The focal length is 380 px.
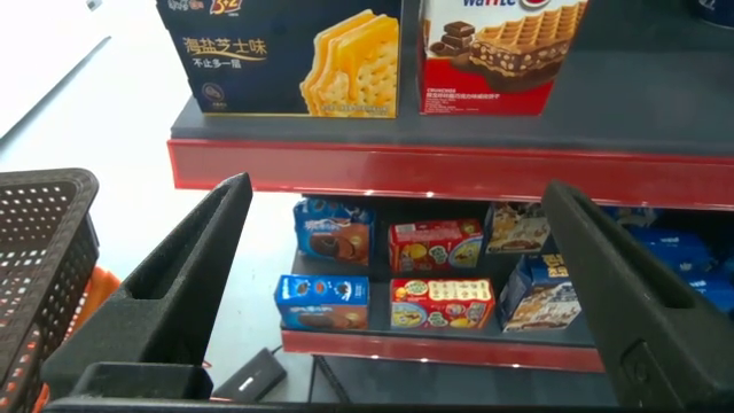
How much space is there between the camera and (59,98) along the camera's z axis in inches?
72.02

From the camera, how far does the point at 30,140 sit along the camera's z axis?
165.1cm

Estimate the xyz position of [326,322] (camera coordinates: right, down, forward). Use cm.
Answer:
(-5.9, 16.3, 55.0)

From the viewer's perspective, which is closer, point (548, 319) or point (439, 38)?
point (439, 38)

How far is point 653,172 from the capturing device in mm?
265

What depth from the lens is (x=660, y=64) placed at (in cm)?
32.4

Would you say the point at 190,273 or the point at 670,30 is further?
the point at 670,30

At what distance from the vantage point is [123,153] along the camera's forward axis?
1.610m

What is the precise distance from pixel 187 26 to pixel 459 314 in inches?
18.53

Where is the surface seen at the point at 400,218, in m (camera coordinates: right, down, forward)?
(0.057, 0.011, 0.628)

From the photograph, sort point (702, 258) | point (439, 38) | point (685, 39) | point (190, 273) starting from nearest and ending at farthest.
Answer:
point (190, 273)
point (439, 38)
point (685, 39)
point (702, 258)

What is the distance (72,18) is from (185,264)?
263.3cm

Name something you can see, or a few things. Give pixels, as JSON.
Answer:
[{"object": "mesh basket", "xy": [46, 264]}]

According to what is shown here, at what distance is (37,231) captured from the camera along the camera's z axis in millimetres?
350

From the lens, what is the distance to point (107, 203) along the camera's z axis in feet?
4.711

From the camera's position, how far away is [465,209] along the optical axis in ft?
2.071

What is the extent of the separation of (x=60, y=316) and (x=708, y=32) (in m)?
0.630

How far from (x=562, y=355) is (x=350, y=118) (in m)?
0.500
